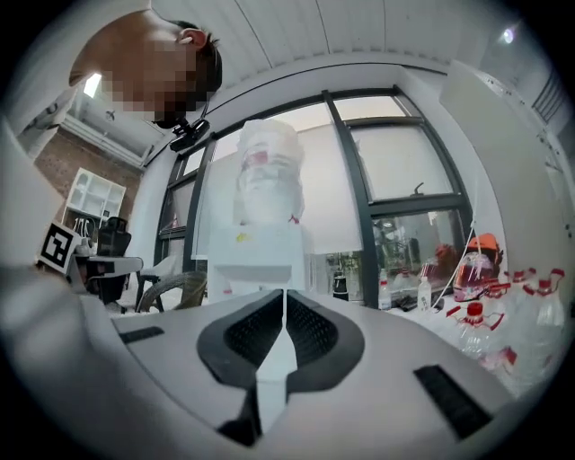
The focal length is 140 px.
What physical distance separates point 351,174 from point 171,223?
2321mm

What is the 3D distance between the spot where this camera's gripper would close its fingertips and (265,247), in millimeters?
216

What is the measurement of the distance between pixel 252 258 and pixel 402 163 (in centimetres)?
125.8

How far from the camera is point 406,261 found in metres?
0.774

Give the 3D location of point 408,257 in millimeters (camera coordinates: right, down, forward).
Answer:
(836, 237, 777)

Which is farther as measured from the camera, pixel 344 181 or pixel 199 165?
pixel 199 165

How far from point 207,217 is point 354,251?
143.5 centimetres

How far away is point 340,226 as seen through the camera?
35.48 inches

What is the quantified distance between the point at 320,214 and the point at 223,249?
2.445ft

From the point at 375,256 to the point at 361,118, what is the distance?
1.240 m

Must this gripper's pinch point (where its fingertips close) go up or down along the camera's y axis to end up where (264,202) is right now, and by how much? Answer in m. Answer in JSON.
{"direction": "up", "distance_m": 0.127}

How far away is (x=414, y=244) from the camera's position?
2.558ft

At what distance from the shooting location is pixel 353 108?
1.138 m

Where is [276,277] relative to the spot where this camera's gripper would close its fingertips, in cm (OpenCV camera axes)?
(-3.1, 7.9, 21.7)

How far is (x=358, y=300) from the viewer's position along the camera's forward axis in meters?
0.776

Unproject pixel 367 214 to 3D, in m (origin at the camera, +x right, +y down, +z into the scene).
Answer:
(0.498, -0.066, 0.812)

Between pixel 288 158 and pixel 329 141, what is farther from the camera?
pixel 329 141

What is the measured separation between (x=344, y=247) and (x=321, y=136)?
1.028 m

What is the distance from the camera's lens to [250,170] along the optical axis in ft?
1.486

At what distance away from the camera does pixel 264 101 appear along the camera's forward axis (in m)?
1.306

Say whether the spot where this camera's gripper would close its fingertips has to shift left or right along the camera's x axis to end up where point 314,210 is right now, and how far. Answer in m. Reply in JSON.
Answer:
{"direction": "right", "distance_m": 0.173}

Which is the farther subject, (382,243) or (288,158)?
(382,243)

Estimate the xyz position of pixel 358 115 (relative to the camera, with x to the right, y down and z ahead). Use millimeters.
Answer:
(701, -1135, 1093)

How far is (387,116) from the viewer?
3.016 feet

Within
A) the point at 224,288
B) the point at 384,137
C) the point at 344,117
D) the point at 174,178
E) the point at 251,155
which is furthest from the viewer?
the point at 174,178

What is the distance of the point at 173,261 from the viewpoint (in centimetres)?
86.1

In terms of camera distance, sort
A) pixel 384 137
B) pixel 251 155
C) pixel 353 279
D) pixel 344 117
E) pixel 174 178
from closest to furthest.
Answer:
pixel 251 155 < pixel 353 279 < pixel 384 137 < pixel 344 117 < pixel 174 178
